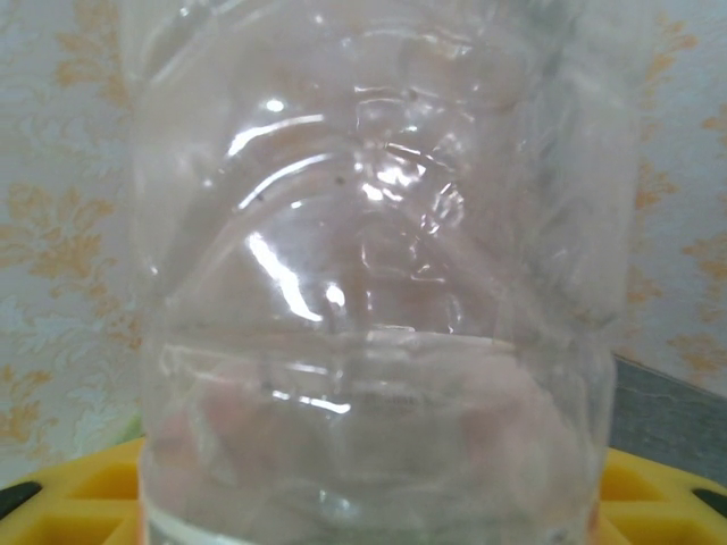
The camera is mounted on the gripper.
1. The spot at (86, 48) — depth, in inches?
8.0 inches
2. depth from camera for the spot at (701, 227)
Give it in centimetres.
39.5 centimetres
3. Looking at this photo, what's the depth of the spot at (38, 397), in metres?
0.233 metres
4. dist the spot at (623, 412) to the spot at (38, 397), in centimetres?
52.3 centimetres
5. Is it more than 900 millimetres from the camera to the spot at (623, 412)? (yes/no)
no
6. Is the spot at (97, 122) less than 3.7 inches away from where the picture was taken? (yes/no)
no
